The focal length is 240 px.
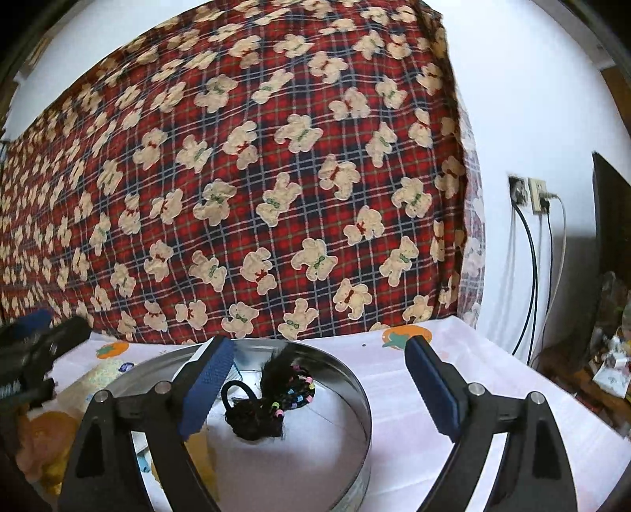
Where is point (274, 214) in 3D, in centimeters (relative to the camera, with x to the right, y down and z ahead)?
(-6.9, -9.1, 37.1)

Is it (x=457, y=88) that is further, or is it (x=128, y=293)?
(x=128, y=293)

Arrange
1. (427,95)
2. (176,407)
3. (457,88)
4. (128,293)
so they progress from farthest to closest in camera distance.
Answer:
1. (128,293)
2. (427,95)
3. (457,88)
4. (176,407)

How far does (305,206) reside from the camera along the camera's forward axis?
14.71 inches

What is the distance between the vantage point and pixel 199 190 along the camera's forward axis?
0.343m

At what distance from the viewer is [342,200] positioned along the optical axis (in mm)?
380

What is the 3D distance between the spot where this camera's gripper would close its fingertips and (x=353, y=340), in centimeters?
29.7

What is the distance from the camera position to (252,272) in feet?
1.289

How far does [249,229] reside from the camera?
1.230 ft

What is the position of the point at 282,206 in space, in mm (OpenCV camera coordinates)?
(-55, -103, 369)

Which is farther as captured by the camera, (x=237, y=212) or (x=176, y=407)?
(x=237, y=212)

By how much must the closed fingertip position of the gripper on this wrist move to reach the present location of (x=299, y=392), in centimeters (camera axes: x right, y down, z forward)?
(-2.0, 9.2, 10.5)

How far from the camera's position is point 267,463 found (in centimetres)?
16.4

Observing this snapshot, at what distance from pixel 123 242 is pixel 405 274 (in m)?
0.534

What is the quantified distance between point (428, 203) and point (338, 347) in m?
0.296

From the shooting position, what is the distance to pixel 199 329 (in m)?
0.417

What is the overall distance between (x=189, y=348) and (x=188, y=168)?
0.934 ft

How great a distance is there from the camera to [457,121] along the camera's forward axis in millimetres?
322

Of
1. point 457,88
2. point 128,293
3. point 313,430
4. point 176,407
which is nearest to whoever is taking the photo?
point 176,407

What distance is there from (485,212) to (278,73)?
19.43 inches

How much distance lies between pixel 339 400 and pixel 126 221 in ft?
1.508

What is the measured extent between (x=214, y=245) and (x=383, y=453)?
1.230ft

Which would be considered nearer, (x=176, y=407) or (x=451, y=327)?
(x=176, y=407)

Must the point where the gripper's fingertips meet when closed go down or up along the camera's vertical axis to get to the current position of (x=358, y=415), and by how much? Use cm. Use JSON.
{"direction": "down", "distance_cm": 10.2}

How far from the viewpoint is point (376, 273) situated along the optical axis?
417mm

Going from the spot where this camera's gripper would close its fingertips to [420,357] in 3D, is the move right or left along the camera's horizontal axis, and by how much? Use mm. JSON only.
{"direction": "right", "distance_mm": 42}

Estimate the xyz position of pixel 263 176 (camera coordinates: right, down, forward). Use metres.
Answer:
(-0.086, -0.150, 0.354)
